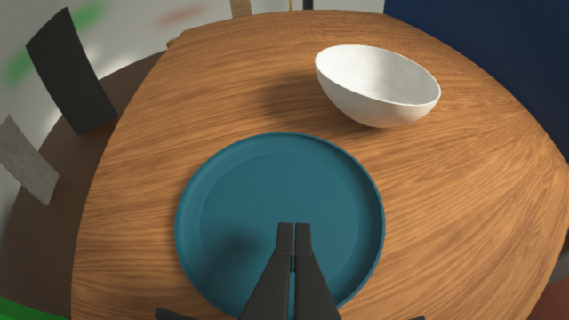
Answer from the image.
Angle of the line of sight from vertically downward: 39°
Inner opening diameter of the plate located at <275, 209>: 6.9 in
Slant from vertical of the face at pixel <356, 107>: 20°
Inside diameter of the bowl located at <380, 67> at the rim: 6.0 in
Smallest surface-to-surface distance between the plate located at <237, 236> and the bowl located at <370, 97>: 1.5 in
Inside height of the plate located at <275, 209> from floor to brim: 0.4 in
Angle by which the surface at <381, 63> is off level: 67°
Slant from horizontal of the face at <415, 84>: 64°
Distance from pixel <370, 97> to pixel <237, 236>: 6.5 in
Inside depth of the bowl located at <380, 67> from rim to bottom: 2.3 in
